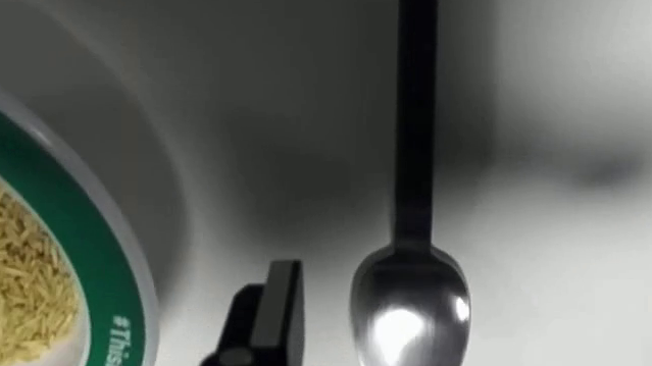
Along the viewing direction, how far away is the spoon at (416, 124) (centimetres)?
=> Depth: 21.0 cm.
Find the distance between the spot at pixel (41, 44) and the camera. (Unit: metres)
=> Depth: 0.209 m.
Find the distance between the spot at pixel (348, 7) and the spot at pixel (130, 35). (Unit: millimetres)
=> Looks like 64 mm.
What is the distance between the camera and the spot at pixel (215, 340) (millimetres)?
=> Estimated at 269 mm.
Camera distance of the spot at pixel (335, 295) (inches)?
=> Close to 9.9 in.
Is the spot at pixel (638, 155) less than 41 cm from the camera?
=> Yes
